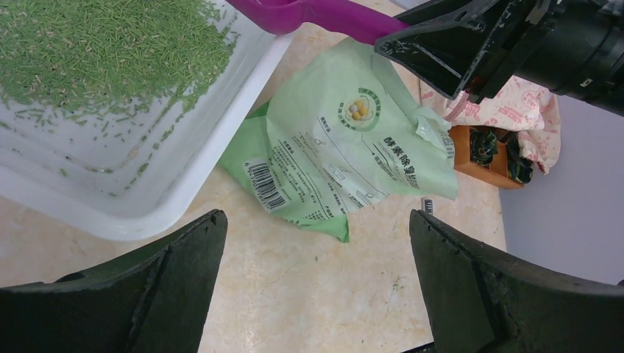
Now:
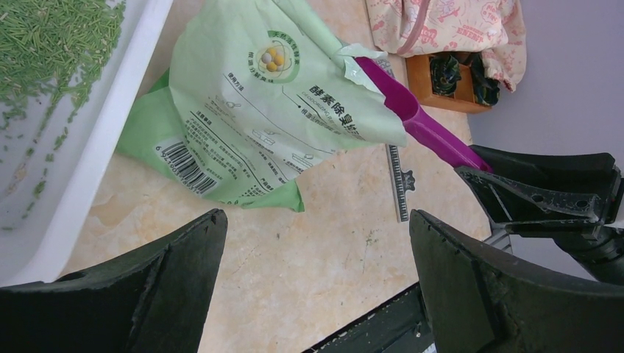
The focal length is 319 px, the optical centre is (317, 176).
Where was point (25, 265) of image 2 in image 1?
[157, 208]
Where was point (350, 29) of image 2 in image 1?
hidden
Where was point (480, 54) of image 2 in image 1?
[516, 134]
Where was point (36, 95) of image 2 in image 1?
[160, 96]
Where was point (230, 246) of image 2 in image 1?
[275, 257]
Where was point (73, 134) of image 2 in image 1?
[176, 132]
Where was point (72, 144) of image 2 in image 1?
[174, 139]
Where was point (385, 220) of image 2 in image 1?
[412, 270]
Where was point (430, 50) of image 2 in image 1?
[472, 122]
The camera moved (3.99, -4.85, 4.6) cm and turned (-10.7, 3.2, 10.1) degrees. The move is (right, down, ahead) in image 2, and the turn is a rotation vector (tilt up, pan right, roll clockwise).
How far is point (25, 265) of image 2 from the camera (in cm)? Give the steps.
In image 1: (157, 208)
Lens distortion: small
Corrected for the turn = (157, 208) rotated by (10.7, -3.2, -10.1) degrees = (139, 178)
Shift in x = 139 - 25 = 114 px
Pixels from centre = 139 - 317 = -178 px
Depth = (focal length · move right - pixels from centre · move ahead) / shift = (319 · 3.99 - (-178) · 4.6) / 114 = (1272.81 - (-818.8)) / 114 = 2091.61 / 114 = 18.3 cm
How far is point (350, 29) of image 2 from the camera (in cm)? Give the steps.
In image 1: hidden, so can't triangulate
Depth by eye ≈ 58.1 cm
